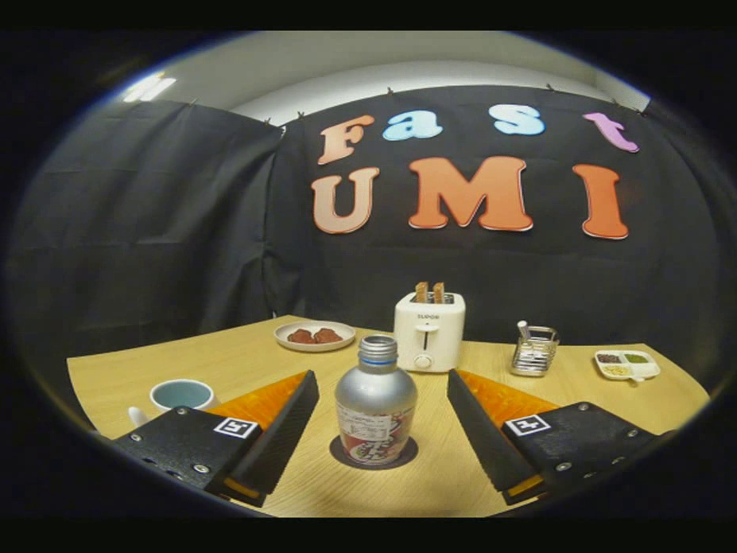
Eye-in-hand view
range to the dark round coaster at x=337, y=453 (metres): 0.224
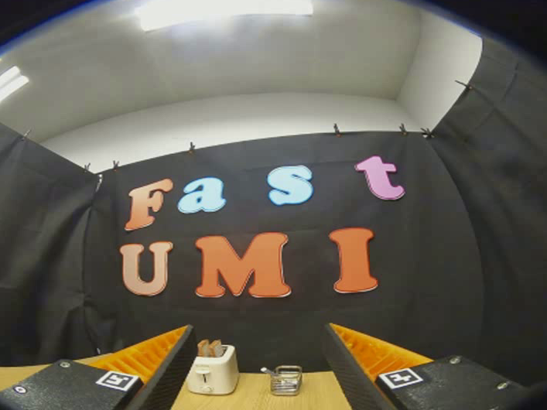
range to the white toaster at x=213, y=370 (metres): 0.529
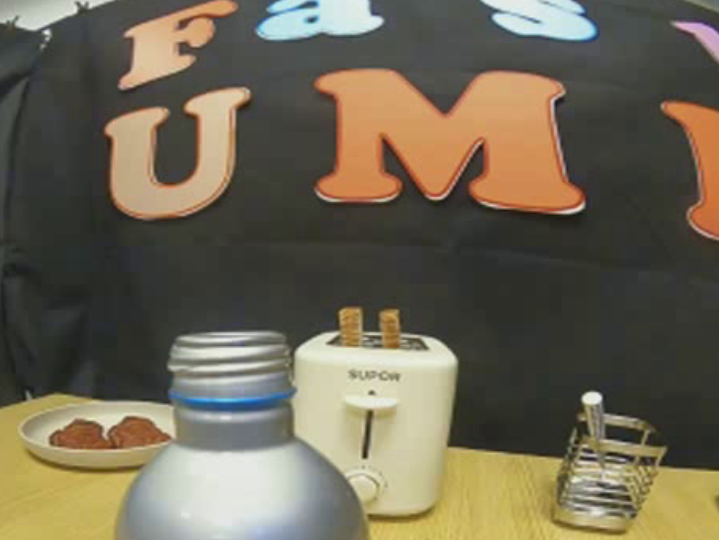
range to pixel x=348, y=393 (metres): 0.389
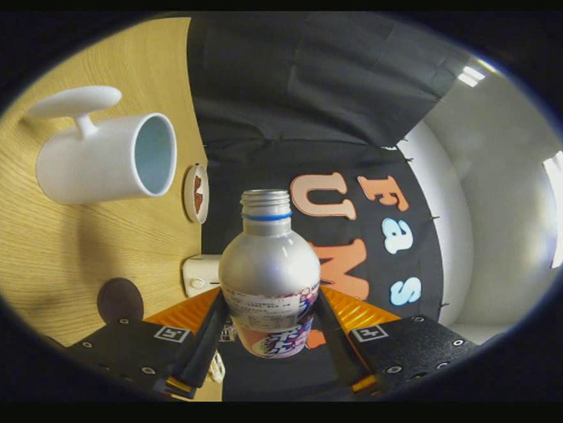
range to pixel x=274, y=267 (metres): 0.103
